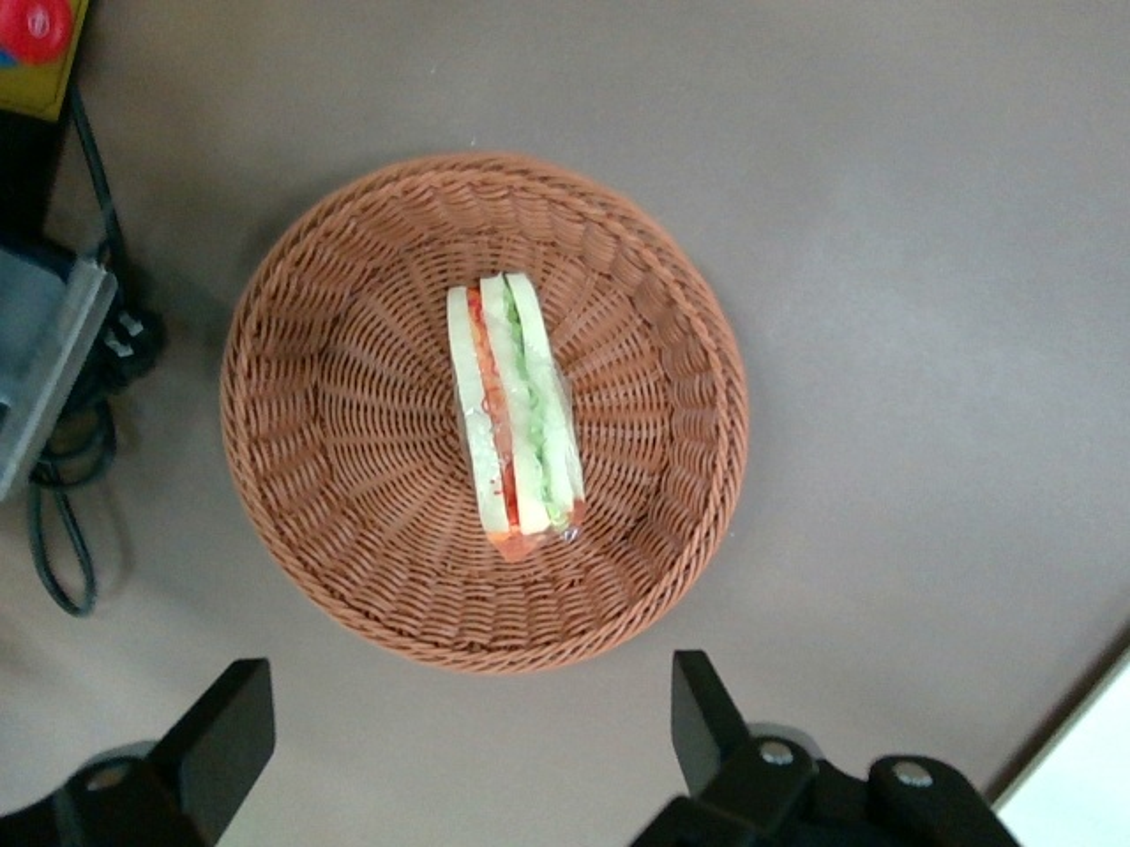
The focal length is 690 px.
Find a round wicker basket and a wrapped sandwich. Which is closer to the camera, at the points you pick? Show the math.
Round wicker basket: at (336, 424), depth ≈ 41.9 cm
Wrapped sandwich: at (512, 413), depth ≈ 32.4 cm
Comparison: 32.4 < 41.9
Answer: wrapped sandwich
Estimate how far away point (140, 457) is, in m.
0.454
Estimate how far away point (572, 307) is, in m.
0.390
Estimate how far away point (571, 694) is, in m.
0.470
